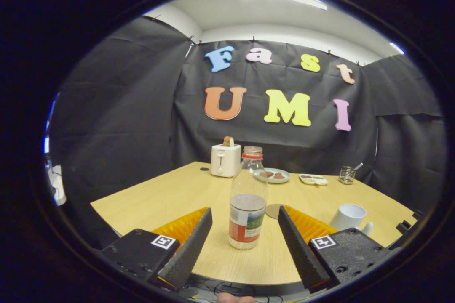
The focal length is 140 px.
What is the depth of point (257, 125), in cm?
93.3
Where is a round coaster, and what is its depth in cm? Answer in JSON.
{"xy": [272, 208], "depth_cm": 37.1}
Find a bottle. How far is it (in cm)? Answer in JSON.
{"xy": [250, 183], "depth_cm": 18.4}
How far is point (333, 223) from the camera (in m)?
0.22
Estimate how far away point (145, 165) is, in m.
0.79
